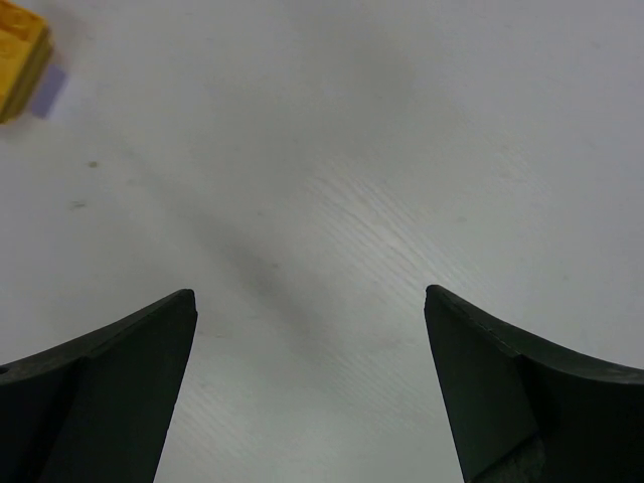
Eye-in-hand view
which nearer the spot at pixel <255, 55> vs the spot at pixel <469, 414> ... The spot at pixel <469, 414>.
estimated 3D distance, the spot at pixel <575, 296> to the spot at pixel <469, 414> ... 22 centimetres.
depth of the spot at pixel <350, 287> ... 26 centimetres.
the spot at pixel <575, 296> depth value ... 28 centimetres.
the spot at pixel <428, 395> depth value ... 27 centimetres.
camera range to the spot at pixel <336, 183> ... 26 centimetres.
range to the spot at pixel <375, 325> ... 26 centimetres.
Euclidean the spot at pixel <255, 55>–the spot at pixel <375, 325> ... 19 centimetres.
